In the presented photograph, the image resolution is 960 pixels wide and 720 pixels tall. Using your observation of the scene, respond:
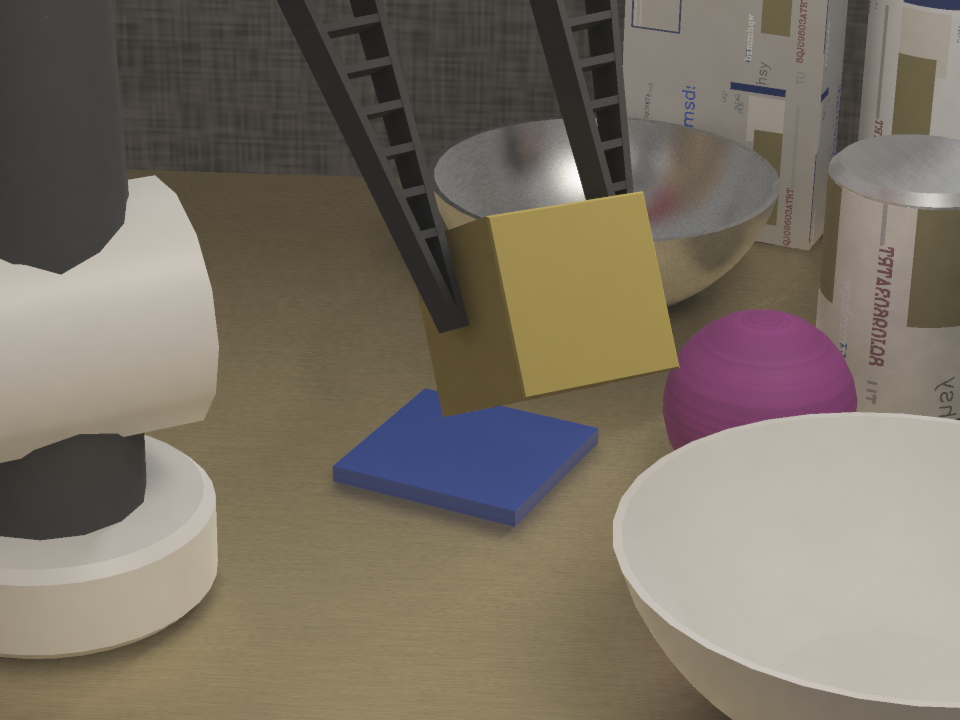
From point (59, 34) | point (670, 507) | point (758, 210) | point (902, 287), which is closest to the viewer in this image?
point (59, 34)

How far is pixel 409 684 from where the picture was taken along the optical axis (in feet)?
2.771

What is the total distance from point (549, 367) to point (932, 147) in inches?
21.19

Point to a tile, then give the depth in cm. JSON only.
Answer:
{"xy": [467, 458], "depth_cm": 97.9}

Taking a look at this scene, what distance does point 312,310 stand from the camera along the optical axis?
3.677ft

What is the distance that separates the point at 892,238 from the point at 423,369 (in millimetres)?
214

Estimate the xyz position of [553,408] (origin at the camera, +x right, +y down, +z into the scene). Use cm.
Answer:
(3.0, 2.0, 103.6)

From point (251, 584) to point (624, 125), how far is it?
408mm

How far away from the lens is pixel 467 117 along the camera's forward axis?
1565 millimetres

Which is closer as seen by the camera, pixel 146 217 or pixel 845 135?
pixel 146 217

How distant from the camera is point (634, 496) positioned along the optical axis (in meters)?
0.840

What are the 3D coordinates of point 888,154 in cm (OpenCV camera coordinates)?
(16.2, -8.2, 99.8)

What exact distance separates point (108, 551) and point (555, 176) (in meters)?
0.408

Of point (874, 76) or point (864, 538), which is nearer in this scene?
point (864, 538)

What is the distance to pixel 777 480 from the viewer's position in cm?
89.1

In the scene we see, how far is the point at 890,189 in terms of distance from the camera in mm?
964

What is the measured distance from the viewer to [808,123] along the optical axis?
1.166 meters

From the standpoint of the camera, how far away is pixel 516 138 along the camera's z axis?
3.896 ft
